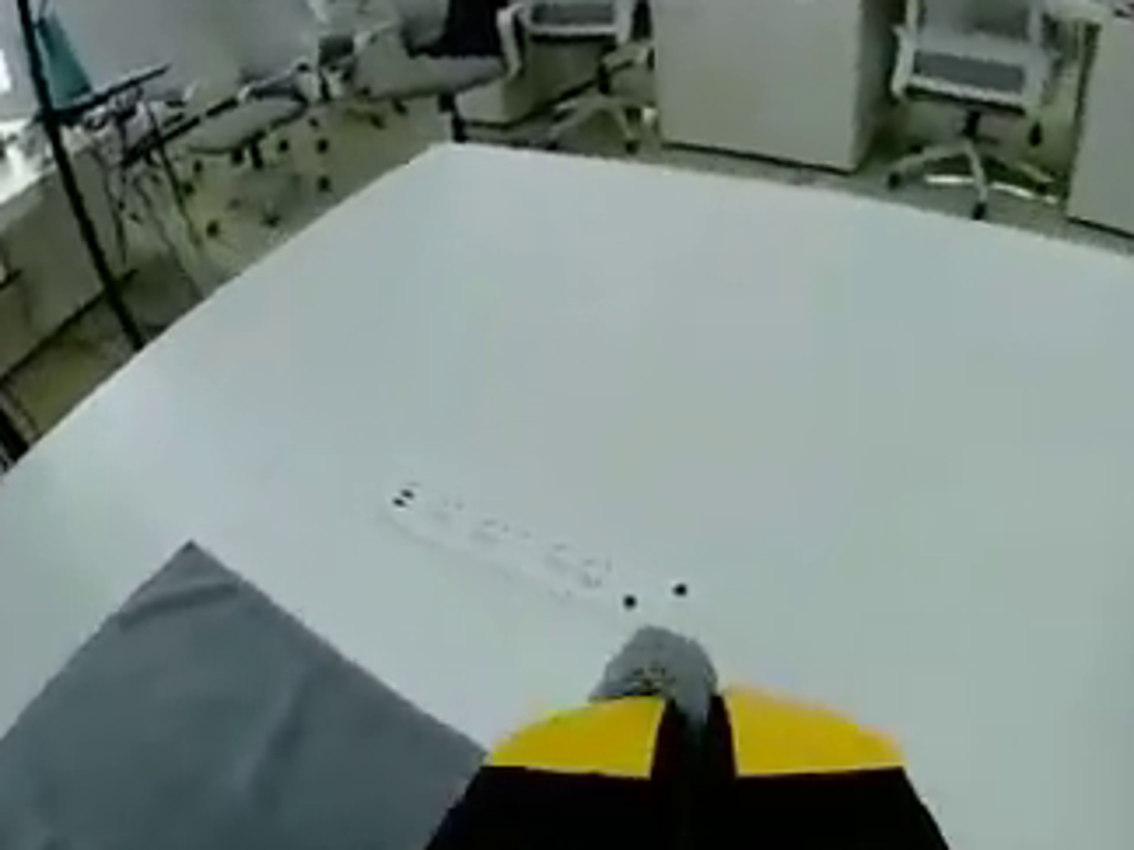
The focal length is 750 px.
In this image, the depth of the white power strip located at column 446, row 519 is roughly 522 mm.
